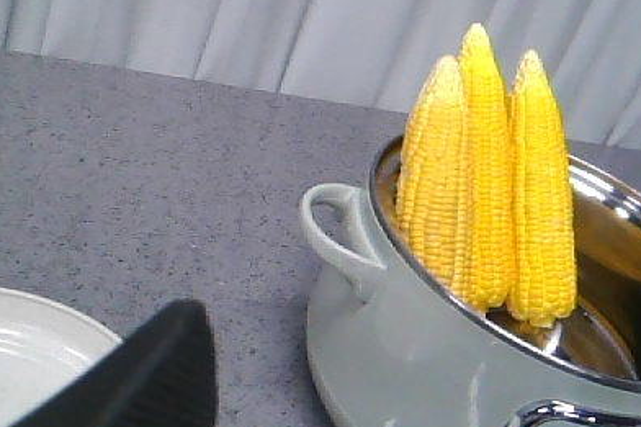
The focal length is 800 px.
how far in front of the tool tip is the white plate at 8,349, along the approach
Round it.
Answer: 25 centimetres.
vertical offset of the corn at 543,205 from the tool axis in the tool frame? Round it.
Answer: 15 centimetres down.
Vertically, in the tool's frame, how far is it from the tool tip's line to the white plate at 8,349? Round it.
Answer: 18 centimetres down.
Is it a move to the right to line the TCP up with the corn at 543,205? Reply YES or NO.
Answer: YES.
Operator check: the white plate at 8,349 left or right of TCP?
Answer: Left.
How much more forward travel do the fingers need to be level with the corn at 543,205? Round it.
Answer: 36 centimetres.
